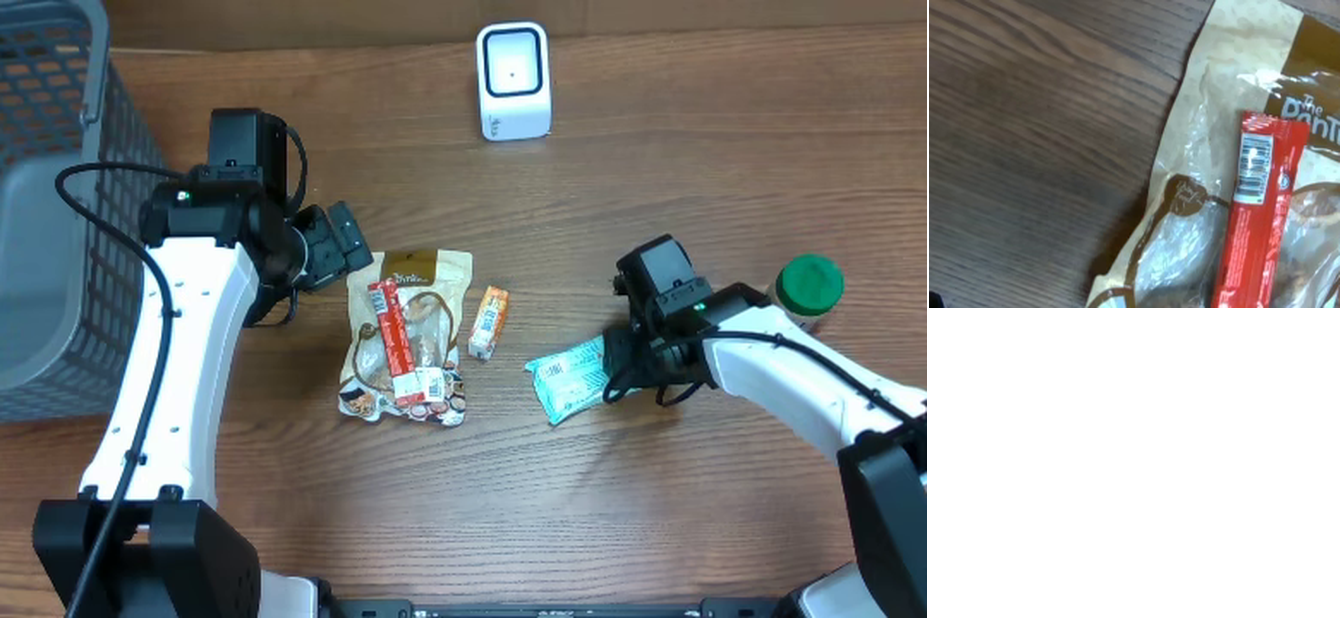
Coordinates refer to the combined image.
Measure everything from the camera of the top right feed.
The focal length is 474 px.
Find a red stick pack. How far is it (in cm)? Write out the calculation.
Location: (1253, 239)
Edges: (1220, 261), (1275, 271)
Size in the image = sqrt((1275 - 1220)**2 + (271 - 261)**2) = 56 px
True size ~ 2.8 cm
Distance = focal length * true size / size in the image = 474 * 2.8 / 56 = 23.7 cm
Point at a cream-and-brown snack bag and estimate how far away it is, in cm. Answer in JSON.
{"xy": [1304, 181], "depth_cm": 23.3}
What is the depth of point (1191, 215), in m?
0.243
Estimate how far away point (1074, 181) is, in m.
0.246
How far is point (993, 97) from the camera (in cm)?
23.2
